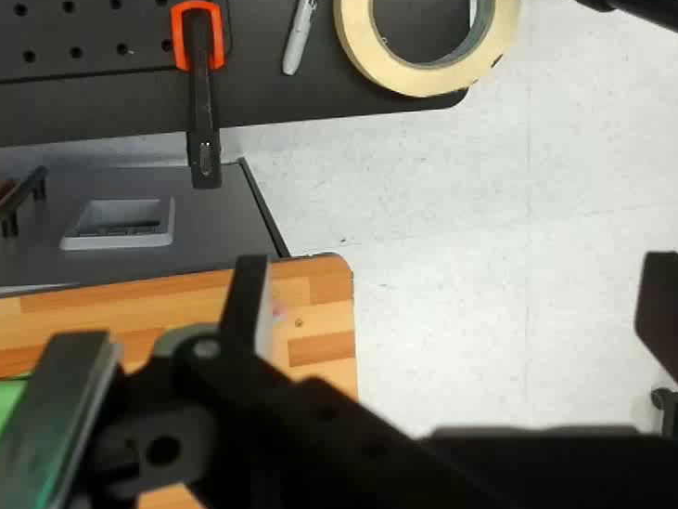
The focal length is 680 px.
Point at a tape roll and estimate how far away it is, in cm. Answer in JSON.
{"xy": [360, 8], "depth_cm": 54.8}
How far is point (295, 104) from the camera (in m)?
0.583
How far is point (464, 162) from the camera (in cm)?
121.6
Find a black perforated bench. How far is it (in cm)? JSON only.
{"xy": [32, 100], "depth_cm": 54.1}
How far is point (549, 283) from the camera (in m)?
1.302
